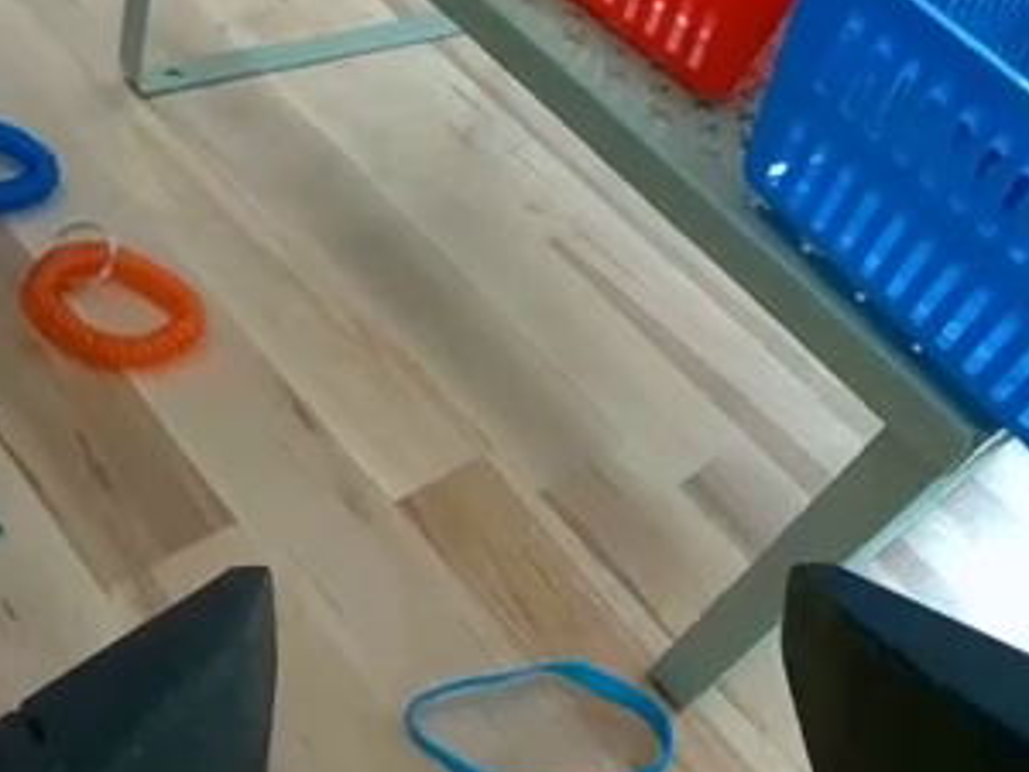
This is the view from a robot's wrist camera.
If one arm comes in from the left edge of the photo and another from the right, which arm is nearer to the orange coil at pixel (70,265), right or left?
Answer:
left
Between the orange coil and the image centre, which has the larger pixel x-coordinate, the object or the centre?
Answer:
the centre
